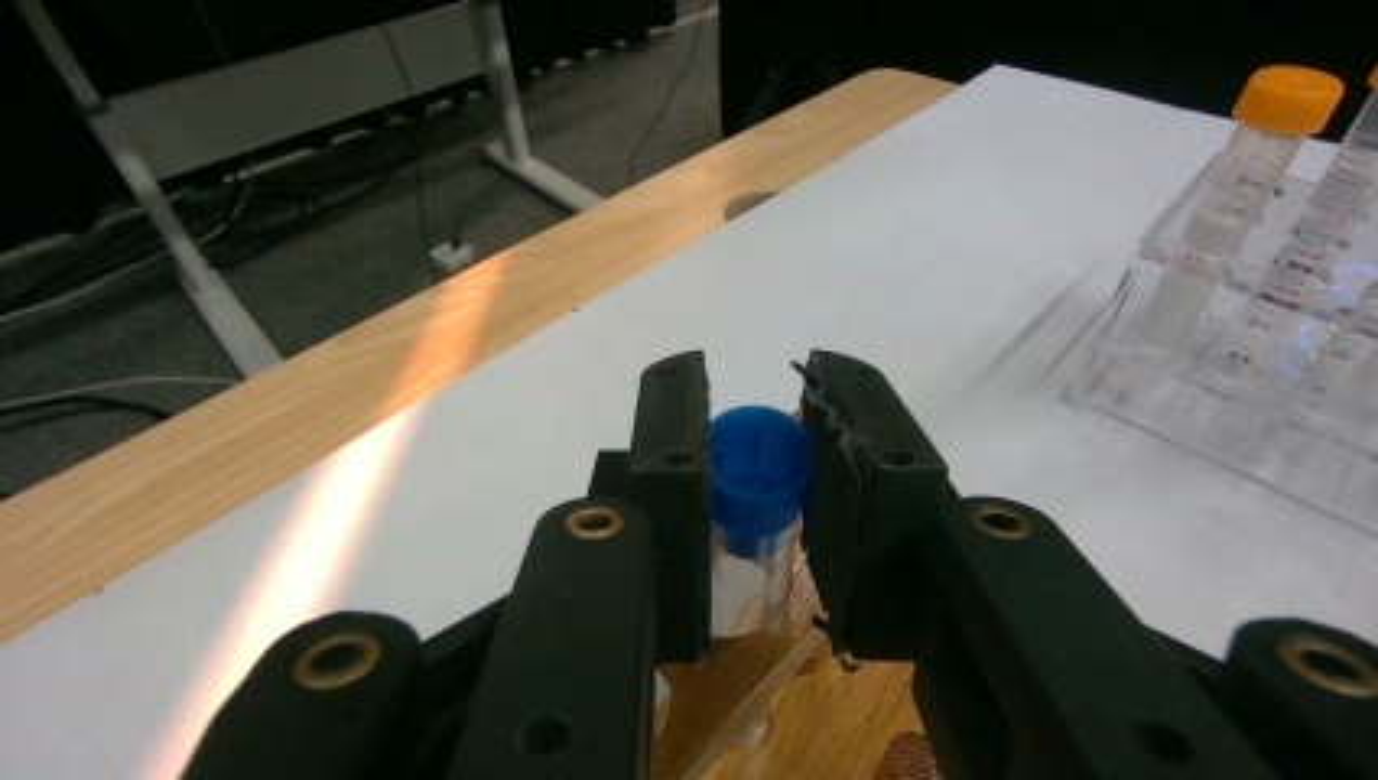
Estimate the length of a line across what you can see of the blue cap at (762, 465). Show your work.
Physical size ≈ 1.9 cm
Edge pixels: (762, 407), (762, 554)
Size in the image = 554 − 407 = 147 px
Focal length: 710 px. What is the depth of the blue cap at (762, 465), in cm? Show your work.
Distance from the camera = focal length × physical size ÷ size in the image = 710 × 1.9 ÷ 147 = 9.2 cm
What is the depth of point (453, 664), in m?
0.065
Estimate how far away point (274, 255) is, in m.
1.540
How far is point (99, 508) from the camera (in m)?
0.277
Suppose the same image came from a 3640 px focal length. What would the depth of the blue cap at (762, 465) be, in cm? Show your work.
Distance from the camera = focal length × physical size ÷ size in the image = 3640 × 1.9 ÷ 147 = 47.0 cm
